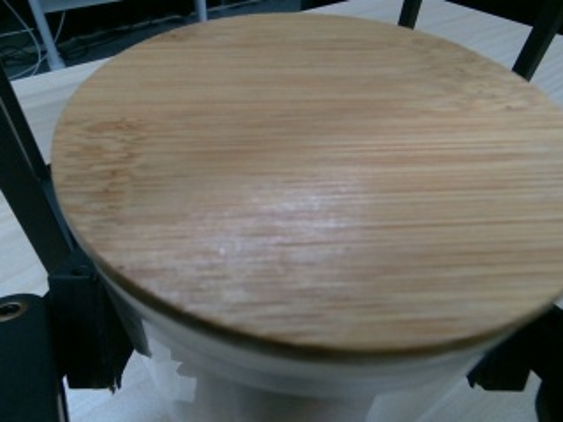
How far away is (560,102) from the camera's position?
343 mm

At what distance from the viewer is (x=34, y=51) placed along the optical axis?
5.859 feet

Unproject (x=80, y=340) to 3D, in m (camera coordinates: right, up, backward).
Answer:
(-0.039, -0.025, -0.070)

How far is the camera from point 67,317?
69 millimetres

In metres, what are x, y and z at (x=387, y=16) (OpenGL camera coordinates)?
(0.131, 0.242, -0.485)

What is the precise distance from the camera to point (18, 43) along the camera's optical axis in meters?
1.80

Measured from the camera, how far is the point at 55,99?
0.32 m

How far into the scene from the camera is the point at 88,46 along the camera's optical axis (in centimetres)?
186.2

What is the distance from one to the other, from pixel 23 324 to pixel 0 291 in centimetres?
16.0

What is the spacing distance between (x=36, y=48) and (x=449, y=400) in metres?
2.25

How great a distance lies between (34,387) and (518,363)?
0.09 m

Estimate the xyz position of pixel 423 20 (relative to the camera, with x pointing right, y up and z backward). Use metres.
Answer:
(0.171, 0.233, -0.481)

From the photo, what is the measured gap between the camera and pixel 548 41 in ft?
0.79

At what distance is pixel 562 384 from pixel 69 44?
7.580ft

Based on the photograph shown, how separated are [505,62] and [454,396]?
35.7cm

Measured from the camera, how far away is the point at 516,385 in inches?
3.15

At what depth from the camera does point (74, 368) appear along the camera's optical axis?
0.07 metres
